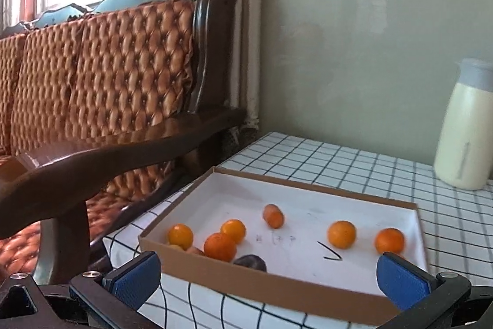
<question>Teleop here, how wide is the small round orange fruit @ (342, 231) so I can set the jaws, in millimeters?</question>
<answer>39mm</answer>
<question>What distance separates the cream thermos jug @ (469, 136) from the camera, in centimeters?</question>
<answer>57.3cm</answer>
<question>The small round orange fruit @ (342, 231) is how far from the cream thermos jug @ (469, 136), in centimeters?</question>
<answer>37.6cm</answer>
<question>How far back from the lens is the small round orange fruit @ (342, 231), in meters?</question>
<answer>0.419m</answer>
